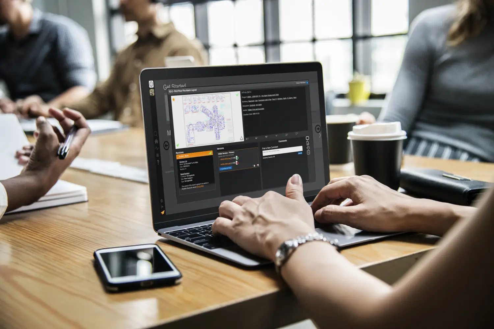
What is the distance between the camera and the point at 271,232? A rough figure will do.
The range from the camera to the point at 271,232 is 868 mm.
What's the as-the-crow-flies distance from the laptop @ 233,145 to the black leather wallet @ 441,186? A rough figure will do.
The direct distance between the laptop @ 233,145 and the black leather wallet @ 441,186 works out to 295 mm.
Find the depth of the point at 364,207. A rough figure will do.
The distance between the lens and the point at 364,207 is 958 mm.
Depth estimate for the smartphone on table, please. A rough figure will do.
The range from the camera to the smartphone on table is 869 mm.
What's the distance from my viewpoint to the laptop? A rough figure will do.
Relative to the camera, the laptop sits at a depth of 1042 mm.
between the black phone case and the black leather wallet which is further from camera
Of the black phone case and the black leather wallet, the more distant from the viewpoint is the black leather wallet.
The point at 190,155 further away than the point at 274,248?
yes
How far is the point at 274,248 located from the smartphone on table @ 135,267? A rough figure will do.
The estimated distance from the smartphone on table @ 135,267 to the point at 274,248 is 156 mm.
